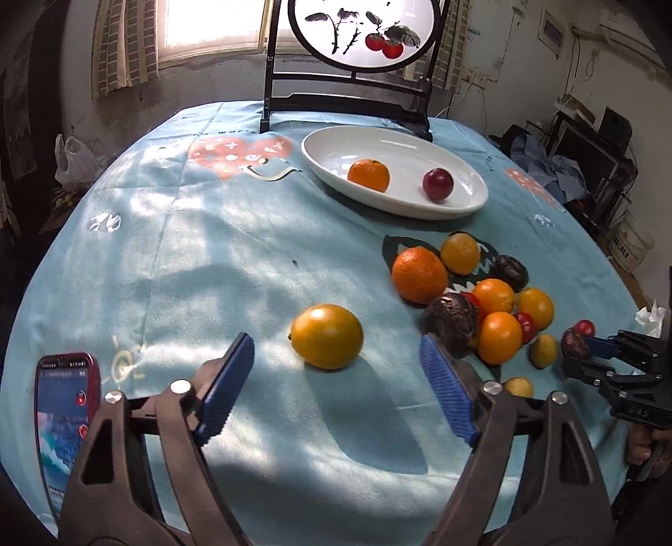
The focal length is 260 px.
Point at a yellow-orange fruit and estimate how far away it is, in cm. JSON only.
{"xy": [326, 336], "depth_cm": 13.4}
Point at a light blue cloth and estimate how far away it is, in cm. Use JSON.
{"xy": [189, 261], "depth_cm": 18.6}
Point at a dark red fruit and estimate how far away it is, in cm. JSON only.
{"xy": [438, 185], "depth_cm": 28.0}
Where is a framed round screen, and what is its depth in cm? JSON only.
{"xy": [349, 101], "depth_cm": 46.7}
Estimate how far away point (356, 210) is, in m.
0.259
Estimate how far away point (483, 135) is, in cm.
116.9
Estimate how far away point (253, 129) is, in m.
0.408
